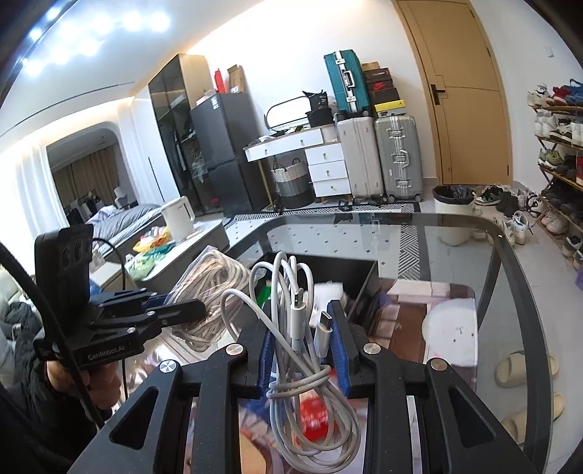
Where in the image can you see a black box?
column 368, row 276
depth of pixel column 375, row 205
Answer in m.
1.81 m
